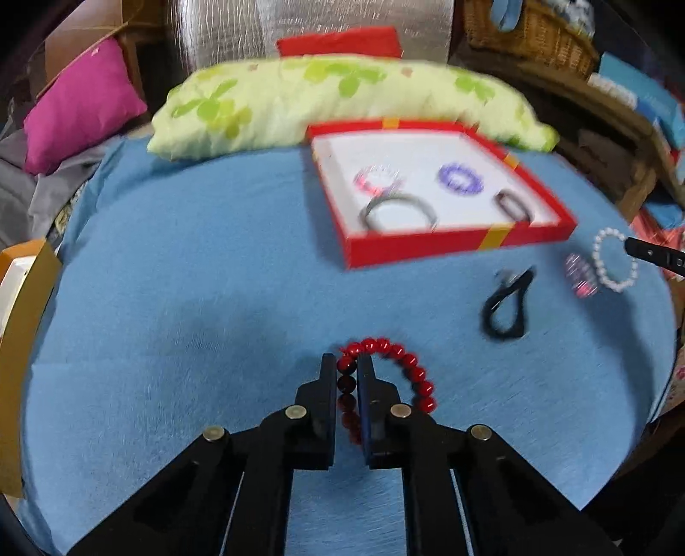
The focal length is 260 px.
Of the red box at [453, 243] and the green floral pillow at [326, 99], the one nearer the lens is the red box.
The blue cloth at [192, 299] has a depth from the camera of 17.7 centimetres.
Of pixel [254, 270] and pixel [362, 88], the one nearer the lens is pixel [254, 270].
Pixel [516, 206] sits 24.0 centimetres from the camera.
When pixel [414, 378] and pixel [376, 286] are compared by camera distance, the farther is pixel [376, 286].
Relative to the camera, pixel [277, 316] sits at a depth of 16.9 centimetres.
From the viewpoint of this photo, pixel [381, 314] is 16.8 centimetres away.
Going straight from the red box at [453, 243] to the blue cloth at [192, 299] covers 20.5 centimetres.
